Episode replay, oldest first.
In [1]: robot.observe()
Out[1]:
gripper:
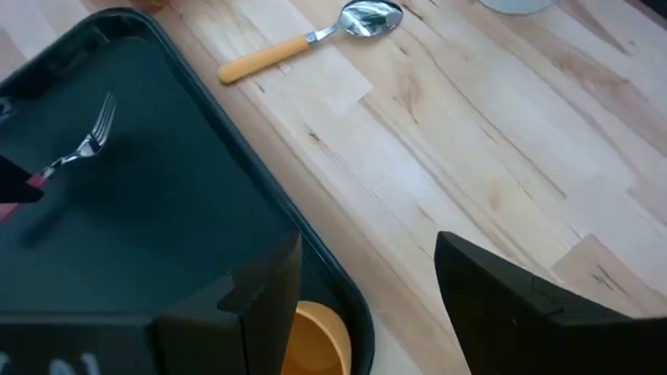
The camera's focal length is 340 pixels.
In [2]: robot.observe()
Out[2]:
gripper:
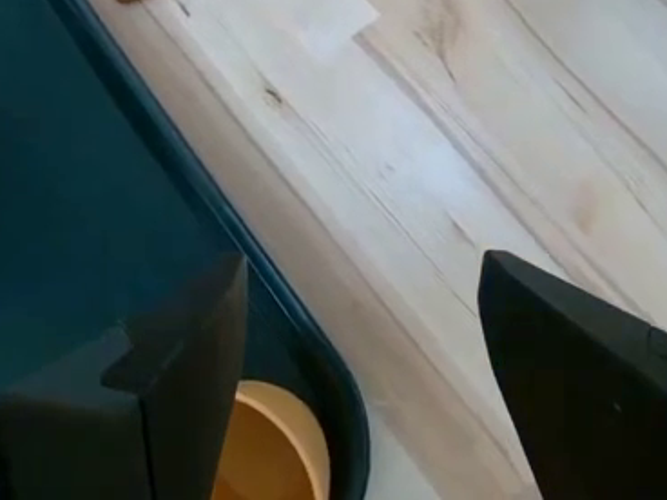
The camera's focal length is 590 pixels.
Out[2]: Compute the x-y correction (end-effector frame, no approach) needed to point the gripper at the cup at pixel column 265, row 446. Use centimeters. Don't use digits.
Left: three centimetres, down: sixteen centimetres.
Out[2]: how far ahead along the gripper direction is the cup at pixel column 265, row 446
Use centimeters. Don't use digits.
Twelve centimetres.
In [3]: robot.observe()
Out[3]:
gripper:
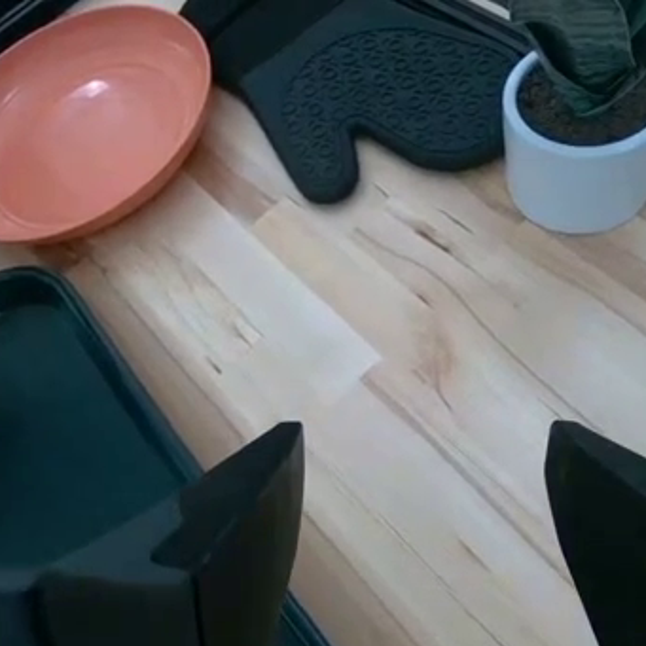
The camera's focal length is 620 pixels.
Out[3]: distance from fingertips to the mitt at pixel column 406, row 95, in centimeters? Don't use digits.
Forty-one centimetres.
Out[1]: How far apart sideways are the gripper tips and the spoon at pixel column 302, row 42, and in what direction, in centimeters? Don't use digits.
Left: four centimetres.
